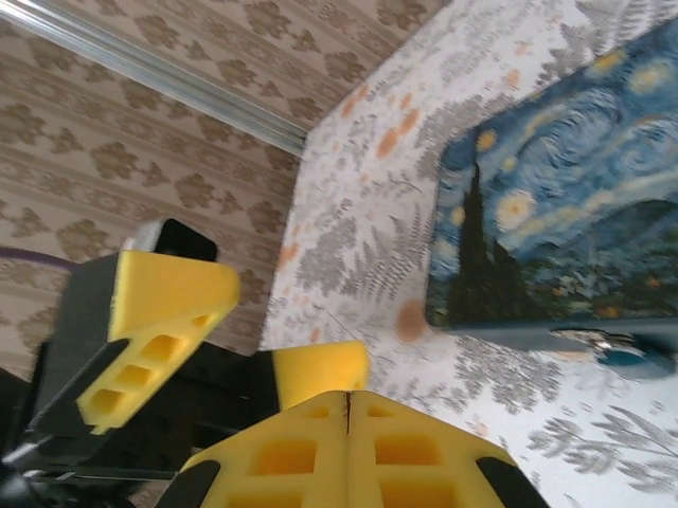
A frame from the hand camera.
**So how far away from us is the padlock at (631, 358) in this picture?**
18.6 cm.

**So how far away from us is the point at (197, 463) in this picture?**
6.4 cm.

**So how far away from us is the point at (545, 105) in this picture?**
21.4 cm.

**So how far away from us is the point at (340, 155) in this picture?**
62.2 cm.

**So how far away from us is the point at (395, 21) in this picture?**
57.4 cm.

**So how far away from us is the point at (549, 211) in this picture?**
19.2 cm.

